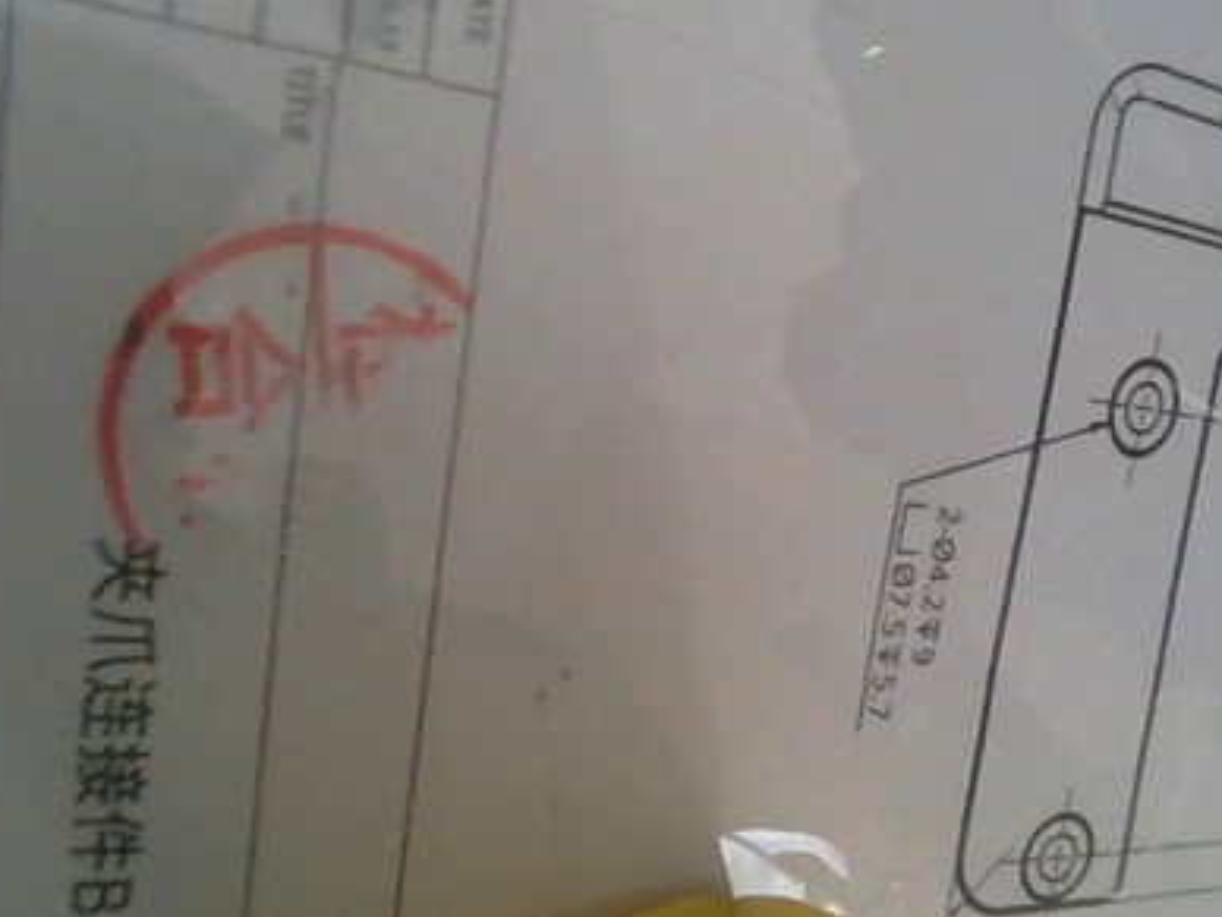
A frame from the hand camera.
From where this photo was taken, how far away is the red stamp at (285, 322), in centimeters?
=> 7.3 cm or so.
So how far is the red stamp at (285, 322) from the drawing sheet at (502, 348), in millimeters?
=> approx 13 mm
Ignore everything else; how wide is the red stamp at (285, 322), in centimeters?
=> It measures about 1.0 cm.
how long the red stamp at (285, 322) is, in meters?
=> Maybe 0.021 m.
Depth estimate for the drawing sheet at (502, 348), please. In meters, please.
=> Looks like 0.079 m.
